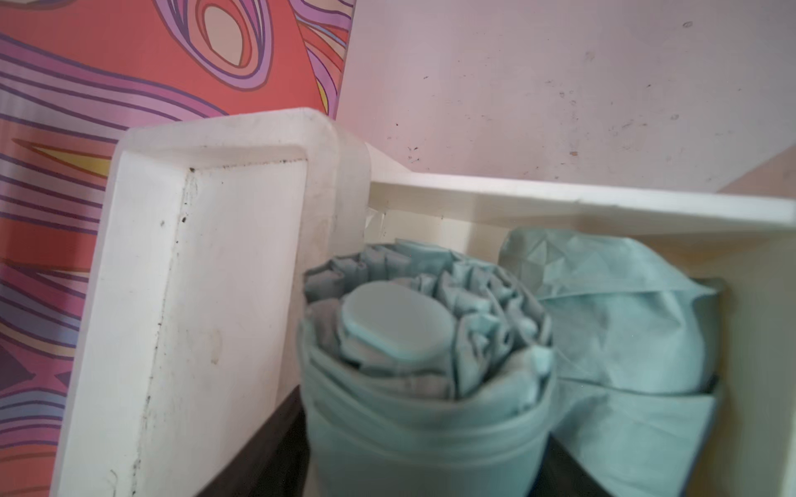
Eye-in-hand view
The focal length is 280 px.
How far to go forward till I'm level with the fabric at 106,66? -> Looks like 0.291 m.
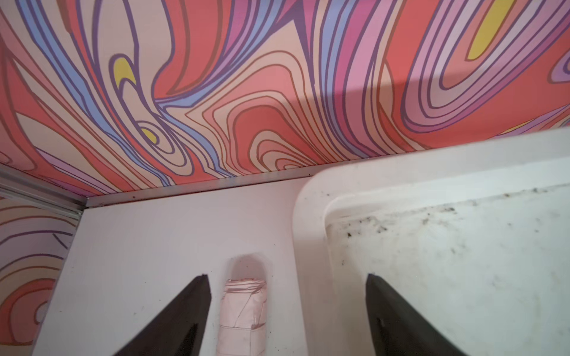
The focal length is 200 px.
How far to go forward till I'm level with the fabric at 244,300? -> Looks like 0.112 m.
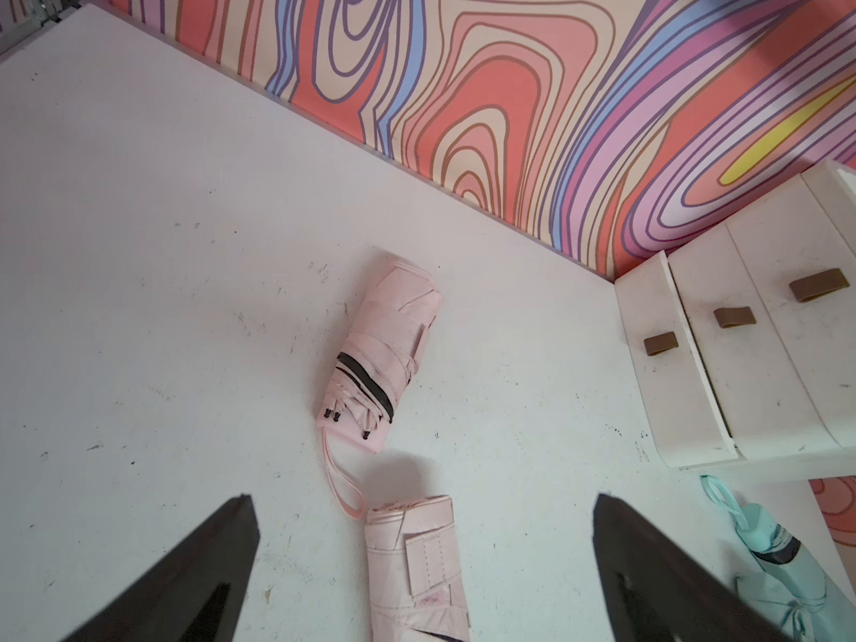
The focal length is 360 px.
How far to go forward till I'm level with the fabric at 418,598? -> Looks like 0.060 m.
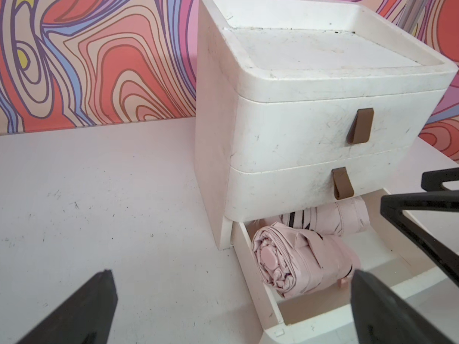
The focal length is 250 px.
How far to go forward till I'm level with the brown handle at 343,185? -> Looks like 0.181 m.
